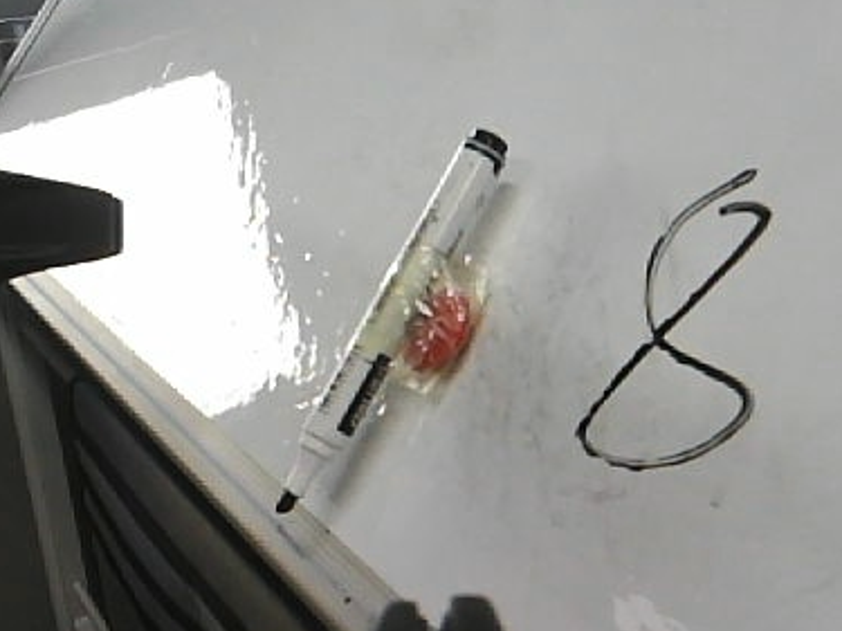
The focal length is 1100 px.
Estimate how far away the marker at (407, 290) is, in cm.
37.9
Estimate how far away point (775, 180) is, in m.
0.295
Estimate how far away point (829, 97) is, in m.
0.294
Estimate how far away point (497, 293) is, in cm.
35.8
